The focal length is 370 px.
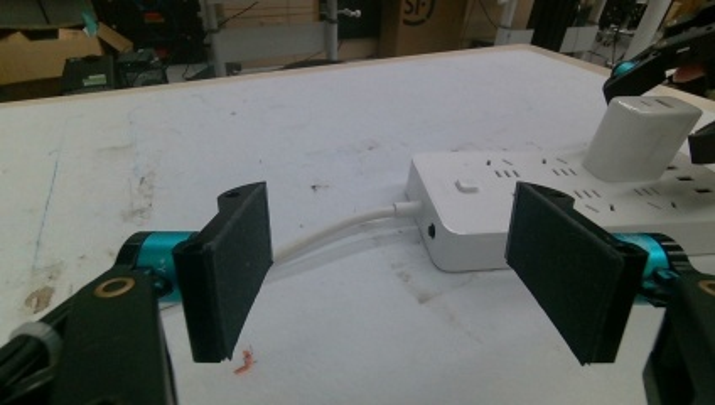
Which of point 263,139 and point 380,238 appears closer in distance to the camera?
point 380,238

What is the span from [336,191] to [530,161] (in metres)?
0.14

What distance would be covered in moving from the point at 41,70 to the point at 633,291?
248.9 cm

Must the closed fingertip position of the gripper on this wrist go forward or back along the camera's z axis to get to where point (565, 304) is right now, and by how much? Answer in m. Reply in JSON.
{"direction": "back", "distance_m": 0.028}

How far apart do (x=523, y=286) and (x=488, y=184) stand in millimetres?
65

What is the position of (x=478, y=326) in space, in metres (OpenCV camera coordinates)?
(0.061, 0.062, 0.184)

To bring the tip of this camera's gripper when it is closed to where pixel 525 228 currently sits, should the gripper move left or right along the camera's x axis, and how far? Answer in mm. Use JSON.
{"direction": "right", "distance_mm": 38}

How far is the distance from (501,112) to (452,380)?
0.32m

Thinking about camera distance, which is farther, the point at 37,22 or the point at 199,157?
the point at 37,22

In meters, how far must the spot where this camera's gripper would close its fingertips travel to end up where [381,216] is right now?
0.12

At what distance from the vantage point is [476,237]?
195 millimetres

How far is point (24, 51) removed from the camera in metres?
1.76

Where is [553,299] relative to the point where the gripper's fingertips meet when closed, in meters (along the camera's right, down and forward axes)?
(0.038, 0.022, -0.023)

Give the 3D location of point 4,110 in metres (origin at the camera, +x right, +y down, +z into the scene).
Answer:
(-0.346, -0.090, 0.356)

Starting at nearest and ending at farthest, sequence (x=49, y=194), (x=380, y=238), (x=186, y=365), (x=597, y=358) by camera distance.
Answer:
(x=597, y=358), (x=186, y=365), (x=380, y=238), (x=49, y=194)

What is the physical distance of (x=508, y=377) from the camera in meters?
0.16

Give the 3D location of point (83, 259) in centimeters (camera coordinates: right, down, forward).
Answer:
(-15.7, 3.2, 20.8)

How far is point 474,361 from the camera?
0.17 meters

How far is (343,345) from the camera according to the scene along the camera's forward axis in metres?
0.17

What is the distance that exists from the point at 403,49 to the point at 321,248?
255.1 centimetres

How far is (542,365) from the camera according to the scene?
169 millimetres

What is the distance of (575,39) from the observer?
7.211 feet

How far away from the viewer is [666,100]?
0.23 metres

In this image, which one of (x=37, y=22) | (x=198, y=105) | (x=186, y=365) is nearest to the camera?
(x=186, y=365)

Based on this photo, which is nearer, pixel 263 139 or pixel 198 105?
pixel 263 139

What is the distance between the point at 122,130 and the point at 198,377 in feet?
0.88

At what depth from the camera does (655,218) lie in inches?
8.36
